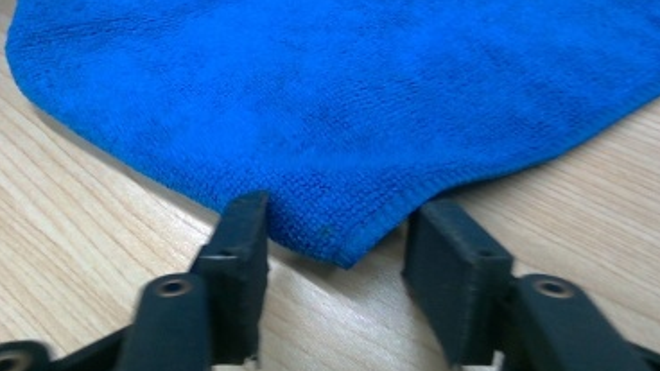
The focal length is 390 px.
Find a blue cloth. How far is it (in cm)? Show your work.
Pixel: (352, 95)
Opposite edges: (65, 124), (608, 124)
Size in pixels = 608 − 65 = 543 px
Actual size ≈ 18.6 cm
Depth = focal length × actual size / size in pixels = 390 × 18.6 / 543 = 13.4 cm
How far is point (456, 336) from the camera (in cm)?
7.2
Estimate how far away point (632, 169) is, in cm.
11.5
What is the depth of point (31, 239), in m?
0.133
